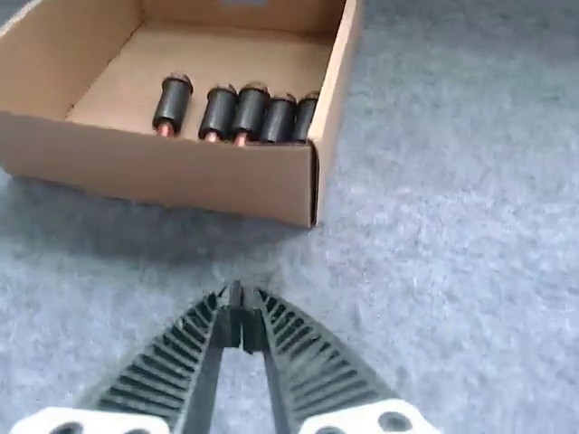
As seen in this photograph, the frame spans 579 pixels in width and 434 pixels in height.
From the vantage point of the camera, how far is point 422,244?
0.674ft

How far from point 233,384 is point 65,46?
23.8 centimetres

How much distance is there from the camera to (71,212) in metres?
0.228

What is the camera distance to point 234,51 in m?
0.312

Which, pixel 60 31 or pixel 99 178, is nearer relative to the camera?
pixel 99 178

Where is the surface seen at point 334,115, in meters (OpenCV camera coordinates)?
(0.026, -0.048, 0.205)

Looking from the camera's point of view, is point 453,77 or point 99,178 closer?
point 99,178

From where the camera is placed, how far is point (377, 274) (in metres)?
0.197

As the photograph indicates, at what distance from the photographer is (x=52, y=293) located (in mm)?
199

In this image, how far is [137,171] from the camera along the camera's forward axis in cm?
20.0

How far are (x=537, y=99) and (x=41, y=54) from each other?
311mm

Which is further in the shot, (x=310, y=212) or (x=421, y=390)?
(x=310, y=212)

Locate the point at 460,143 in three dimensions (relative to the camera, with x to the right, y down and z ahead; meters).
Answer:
(0.106, -0.040, 0.244)

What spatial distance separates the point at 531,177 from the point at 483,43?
129 millimetres

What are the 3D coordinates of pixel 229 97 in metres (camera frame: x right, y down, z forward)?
(-0.033, -0.070, 0.253)

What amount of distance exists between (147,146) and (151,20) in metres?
0.216

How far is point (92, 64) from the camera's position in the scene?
29.7 cm

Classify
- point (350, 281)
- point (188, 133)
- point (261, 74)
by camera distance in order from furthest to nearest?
point (261, 74), point (188, 133), point (350, 281)

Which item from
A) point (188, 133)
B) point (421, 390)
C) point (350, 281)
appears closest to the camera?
point (421, 390)

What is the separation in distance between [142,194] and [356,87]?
0.525 ft

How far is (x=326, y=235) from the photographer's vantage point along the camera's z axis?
0.212m

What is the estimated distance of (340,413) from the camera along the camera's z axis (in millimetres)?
75

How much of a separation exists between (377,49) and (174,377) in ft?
0.933
